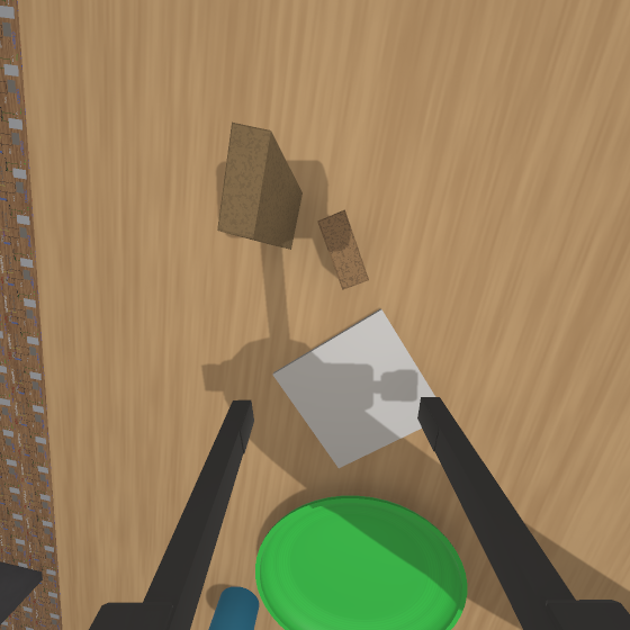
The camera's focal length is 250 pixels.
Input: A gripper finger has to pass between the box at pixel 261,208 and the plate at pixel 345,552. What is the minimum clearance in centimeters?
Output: about 20.0 centimetres
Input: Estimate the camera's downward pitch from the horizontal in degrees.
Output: about 77 degrees
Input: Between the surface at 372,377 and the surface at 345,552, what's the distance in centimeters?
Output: about 17.5 centimetres
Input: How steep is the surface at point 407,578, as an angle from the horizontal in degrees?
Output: about 0 degrees
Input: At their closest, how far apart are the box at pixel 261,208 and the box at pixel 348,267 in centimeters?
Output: about 2.1 centimetres
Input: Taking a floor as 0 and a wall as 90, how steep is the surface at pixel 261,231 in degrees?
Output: about 90 degrees
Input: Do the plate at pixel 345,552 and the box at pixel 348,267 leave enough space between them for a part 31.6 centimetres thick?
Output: no
